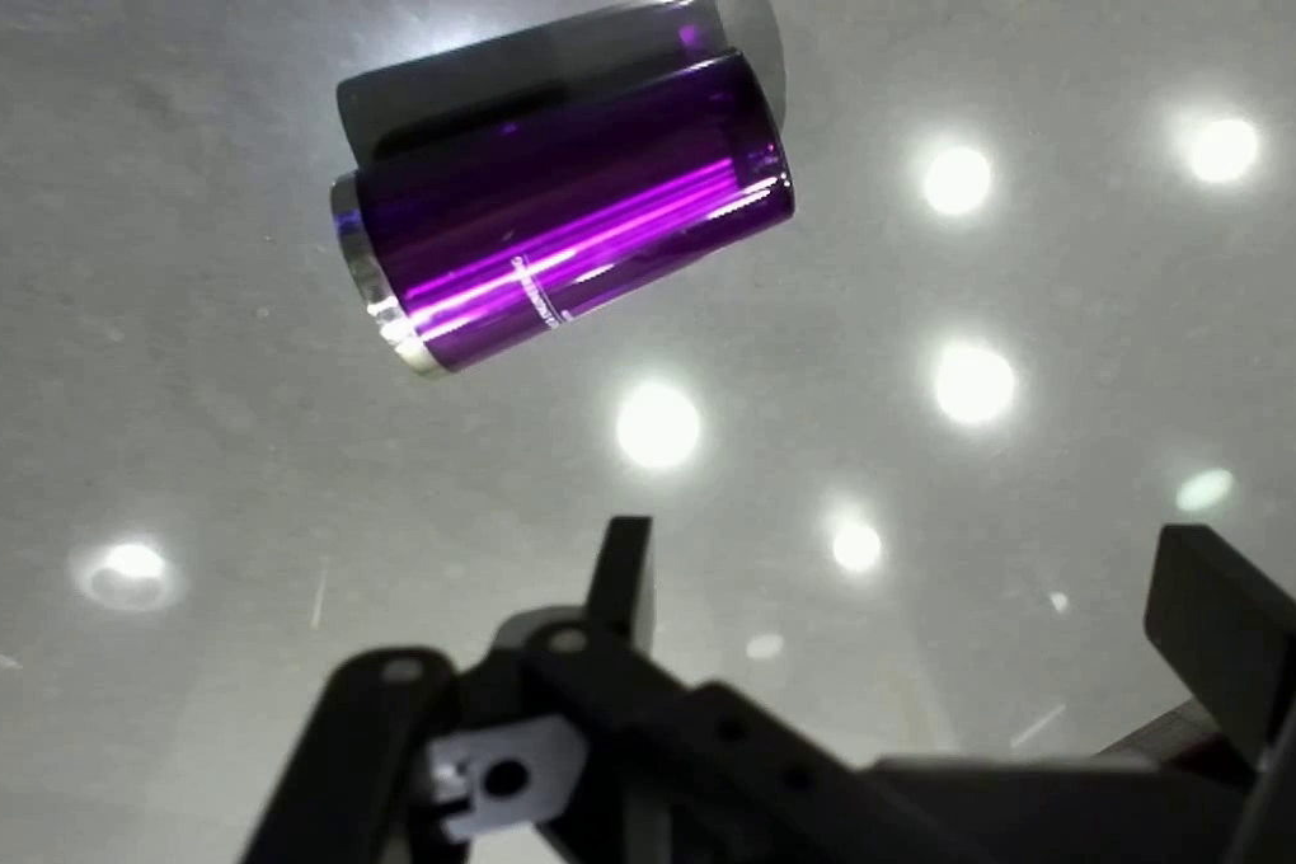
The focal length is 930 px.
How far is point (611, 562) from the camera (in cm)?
13.6
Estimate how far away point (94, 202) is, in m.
0.363
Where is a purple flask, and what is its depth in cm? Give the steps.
Location: (558, 216)
Endpoints: (361, 290), (769, 115)
Apparent size = √((769 - 361)² + (290 - 115)²) = 444 px
Actual size ≈ 15.6 cm
Depth = focal length · actual size / apparent size = 930 · 15.6 / 444 = 32.7 cm
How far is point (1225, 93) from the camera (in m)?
0.431
